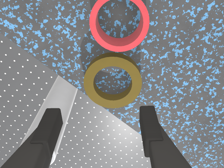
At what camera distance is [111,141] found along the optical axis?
4.341 ft

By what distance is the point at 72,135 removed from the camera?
4.290 ft

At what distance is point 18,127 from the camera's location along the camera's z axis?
1.28 m

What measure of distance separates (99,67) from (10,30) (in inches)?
6.95

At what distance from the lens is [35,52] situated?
0.42 meters

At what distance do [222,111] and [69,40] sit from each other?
1.187 feet

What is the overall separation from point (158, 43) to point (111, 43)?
9.9cm

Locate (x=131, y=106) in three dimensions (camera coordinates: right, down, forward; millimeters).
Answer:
(42, 50, 474)

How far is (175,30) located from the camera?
393mm

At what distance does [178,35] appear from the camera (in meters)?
0.40

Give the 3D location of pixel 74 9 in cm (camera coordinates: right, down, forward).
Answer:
(-6.6, -13.2, 37.9)

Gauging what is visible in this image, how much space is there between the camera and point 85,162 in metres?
1.41

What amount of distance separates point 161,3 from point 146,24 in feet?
0.20

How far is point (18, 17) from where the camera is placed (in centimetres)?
38.8

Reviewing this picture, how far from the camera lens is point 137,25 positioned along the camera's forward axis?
15.38 inches

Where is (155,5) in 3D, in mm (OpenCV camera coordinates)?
(76, -137, 373)
